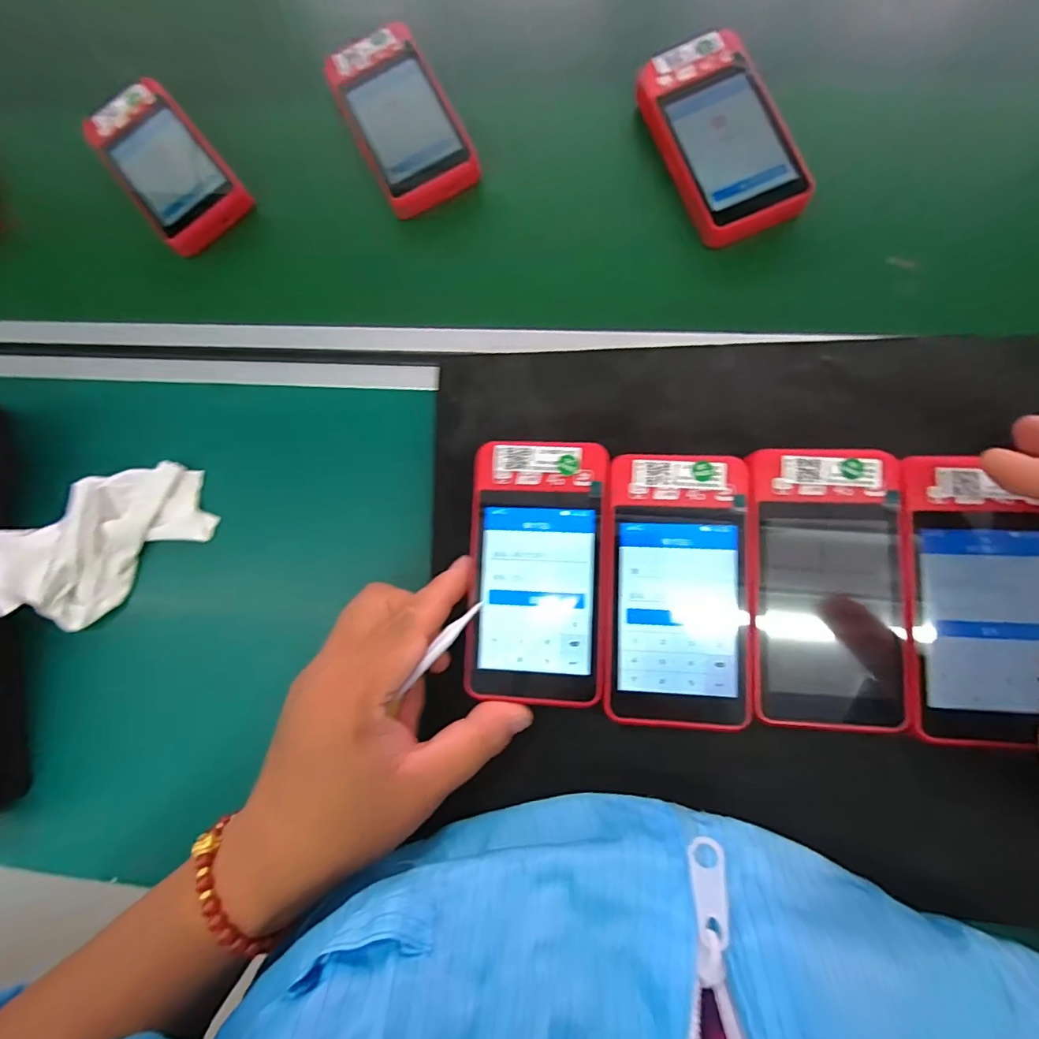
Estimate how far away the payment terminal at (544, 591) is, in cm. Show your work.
Edge pixels: (543, 442), (531, 706)
True size ≈ 12.5 cm
Apparent size = √((543 − 531)² + (706 − 442)²) = 264 px
Focal length ≈ 500 px
Depth = focal length × true size / apparent size = 500 × 12.5 / 264 = 23.7 cm
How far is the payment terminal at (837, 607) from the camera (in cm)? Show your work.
Edge pixels: (824, 449), (831, 730)
True size ≈ 12.5 cm
Apparent size = √((831 − 824)² + (730 − 449)²) = 281 px
Depth = focal length × true size / apparent size = 500 × 12.5 / 281 = 22.2 cm
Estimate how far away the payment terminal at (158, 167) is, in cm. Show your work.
Edge pixels: (111, 99), (222, 237)
True size ≈ 12.1 cm
Apparent size = √((222 − 111)² + (237 − 99)²) = 177 px
Depth = focal length × true size / apparent size = 500 × 12.1 / 177 = 34.2 cm
